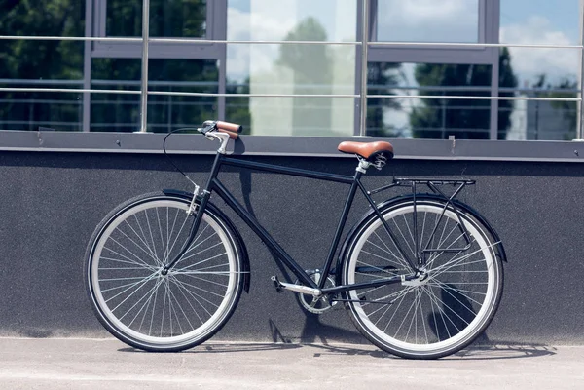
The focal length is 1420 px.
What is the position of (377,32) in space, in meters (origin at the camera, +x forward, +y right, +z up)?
(10.34, 0.62, 1.18)

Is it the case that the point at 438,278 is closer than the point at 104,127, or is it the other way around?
the point at 438,278

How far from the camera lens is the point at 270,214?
7.40 m

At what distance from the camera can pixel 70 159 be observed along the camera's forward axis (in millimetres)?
7413

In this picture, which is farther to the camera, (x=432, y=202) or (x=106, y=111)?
(x=106, y=111)

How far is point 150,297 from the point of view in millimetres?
7423

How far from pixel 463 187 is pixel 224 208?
4.09ft

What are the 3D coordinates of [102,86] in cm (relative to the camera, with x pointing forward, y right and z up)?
(1062, -142, 81)

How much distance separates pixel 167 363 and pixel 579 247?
2.24m

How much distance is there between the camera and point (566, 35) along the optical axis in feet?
35.8

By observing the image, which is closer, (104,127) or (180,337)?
(180,337)

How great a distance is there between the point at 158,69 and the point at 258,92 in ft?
2.51

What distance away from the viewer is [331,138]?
7.34 metres

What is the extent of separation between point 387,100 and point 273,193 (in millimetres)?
3341

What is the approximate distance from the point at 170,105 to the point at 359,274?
12.1 feet

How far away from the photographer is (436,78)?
10.7m

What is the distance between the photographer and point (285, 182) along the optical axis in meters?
7.40

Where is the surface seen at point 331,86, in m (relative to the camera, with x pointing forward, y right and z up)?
(10.18, 0.28, 0.78)

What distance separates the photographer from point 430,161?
7.33 m

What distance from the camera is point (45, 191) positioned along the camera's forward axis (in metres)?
7.44

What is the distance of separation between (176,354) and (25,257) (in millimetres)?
1044
